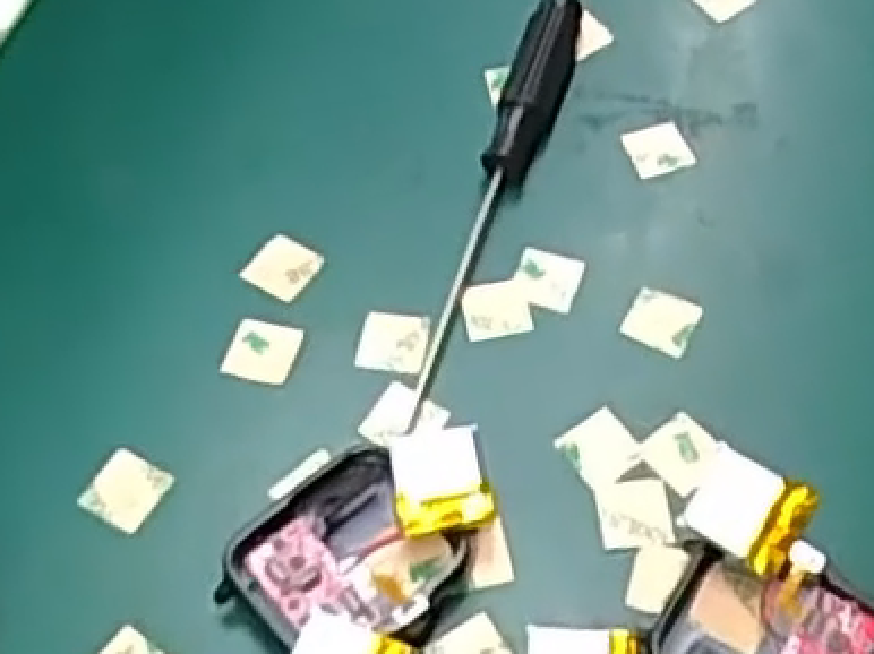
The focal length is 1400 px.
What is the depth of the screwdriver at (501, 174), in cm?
34.5
